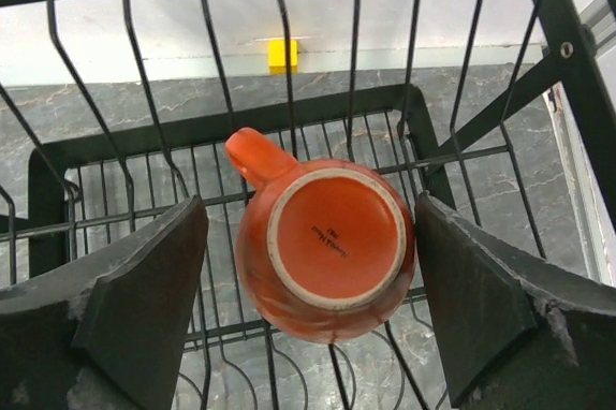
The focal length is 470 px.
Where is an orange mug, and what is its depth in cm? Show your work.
Location: (327, 233)
Opposite edges: (316, 160), (334, 341)
Apparent span = √((334 − 316)² + (341 − 160)²) = 182 px
True span ≈ 5.1 cm
Depth = focal length × true span / apparent span = 470 × 5.1 / 182 = 13.2 cm
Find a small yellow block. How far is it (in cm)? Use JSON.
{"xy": [274, 55], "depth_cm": 41.4}
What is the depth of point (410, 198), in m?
0.370
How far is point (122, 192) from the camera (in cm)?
36.6
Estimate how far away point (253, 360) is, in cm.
33.0
